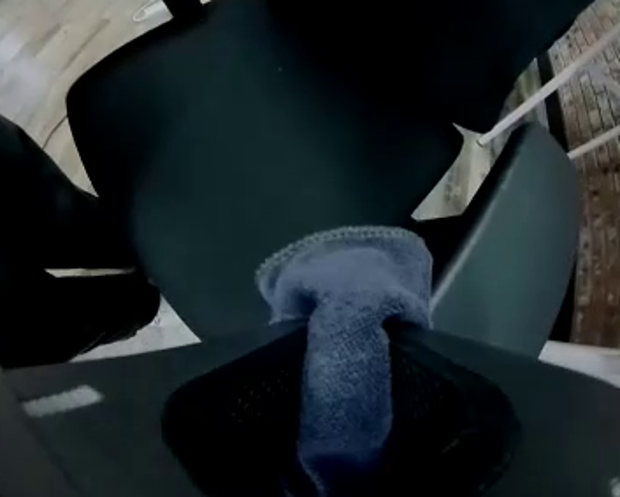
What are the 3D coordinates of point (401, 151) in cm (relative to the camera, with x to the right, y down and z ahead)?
(12.1, -12.7, 32.2)

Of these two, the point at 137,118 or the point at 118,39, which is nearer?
the point at 137,118

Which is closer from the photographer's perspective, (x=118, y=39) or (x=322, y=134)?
(x=322, y=134)

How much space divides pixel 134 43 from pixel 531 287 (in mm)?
561

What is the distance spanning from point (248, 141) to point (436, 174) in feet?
0.83

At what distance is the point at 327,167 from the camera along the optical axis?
1.028 ft

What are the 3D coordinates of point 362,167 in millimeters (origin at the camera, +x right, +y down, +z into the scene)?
(66, -101, 317)

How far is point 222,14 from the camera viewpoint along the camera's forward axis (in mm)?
328

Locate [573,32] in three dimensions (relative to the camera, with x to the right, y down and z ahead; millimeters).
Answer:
(1372, -1072, 676)

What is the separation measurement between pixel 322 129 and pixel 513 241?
0.27 m

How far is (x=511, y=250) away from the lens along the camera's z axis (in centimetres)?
12.2

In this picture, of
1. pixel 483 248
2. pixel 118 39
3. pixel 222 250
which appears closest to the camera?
pixel 483 248

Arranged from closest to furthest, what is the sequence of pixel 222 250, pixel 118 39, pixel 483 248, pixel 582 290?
pixel 483 248, pixel 222 250, pixel 582 290, pixel 118 39

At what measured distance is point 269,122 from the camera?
0.32 m

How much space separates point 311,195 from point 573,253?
25.9 cm

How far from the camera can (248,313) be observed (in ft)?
0.94

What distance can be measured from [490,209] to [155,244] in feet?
1.07

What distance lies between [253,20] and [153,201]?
12.72 inches

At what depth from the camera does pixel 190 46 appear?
318 mm

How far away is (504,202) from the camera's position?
4.97 inches

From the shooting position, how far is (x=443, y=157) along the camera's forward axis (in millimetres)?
325

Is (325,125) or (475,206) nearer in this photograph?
(475,206)

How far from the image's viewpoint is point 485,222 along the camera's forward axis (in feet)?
0.41
